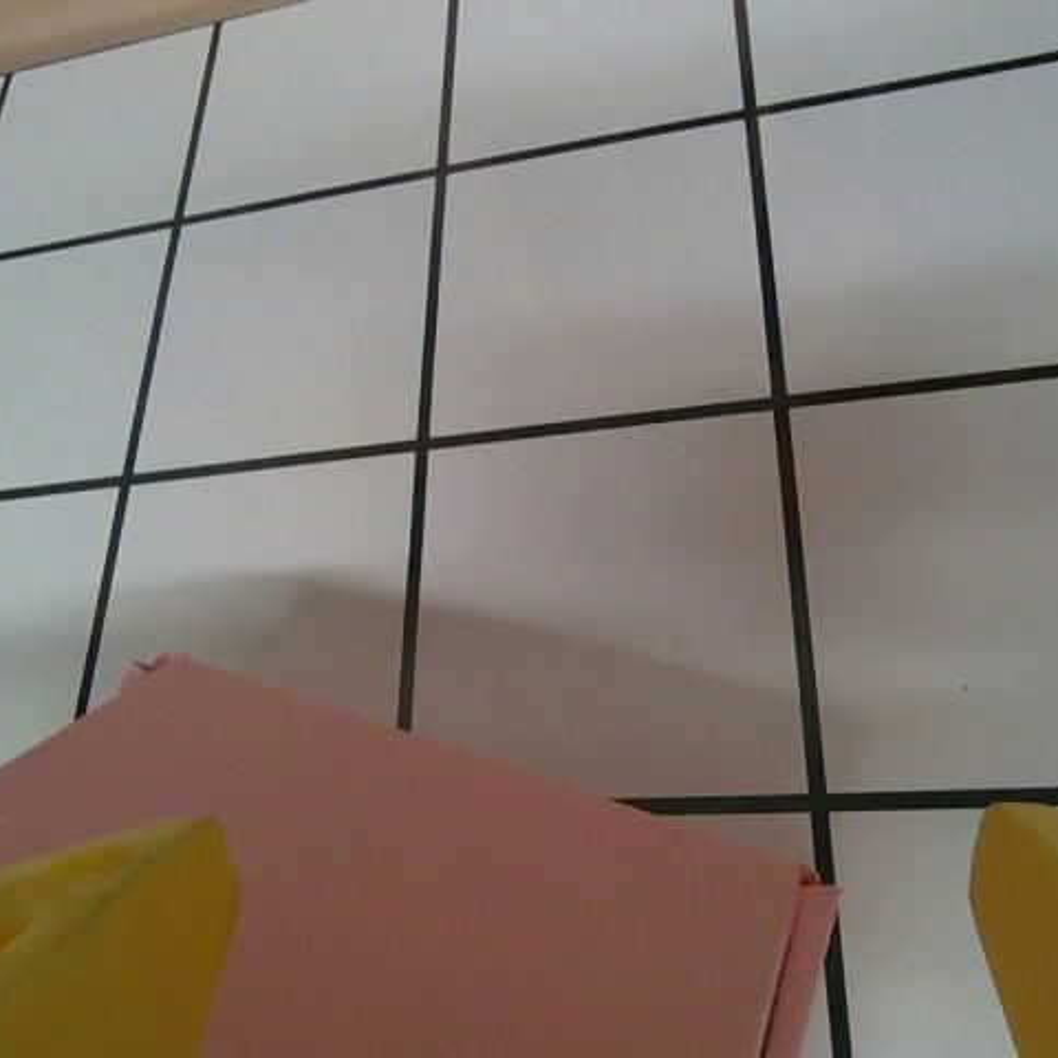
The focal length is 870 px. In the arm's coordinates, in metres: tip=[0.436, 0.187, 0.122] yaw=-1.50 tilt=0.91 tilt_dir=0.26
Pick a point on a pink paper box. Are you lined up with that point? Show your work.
Pink paper box: pixel (450, 904)
Going straight down, the gripper lands at: (690, 885)
Error right in the picture ≈ -0.040 m
Error up in the picture ≈ -0.003 m
Picture right, in the arm's axes = (cos(yaw), sin(yaw)) = (cos(-1.50), sin(-1.50)) = (0.071, -0.997)
Picture up, in the arm's axes = (-sin(yaw), cos(yaw)) = (0.997, 0.071)
Move = error right × picture right + error up × picture up = -0.040 × (0.071, -0.997) + (-0.003) × (0.997, 0.071) = (-0.006, 0.040) m
New position = tip + move = (0.436, 0.187) + (-0.006, 0.040) = (0.430, 0.227) m
Length of the move = √((-0.006)² + 0.040²) = 0.040 m
Lined up (within 0.02 m)? 0.040 ≥ 0.02, so no
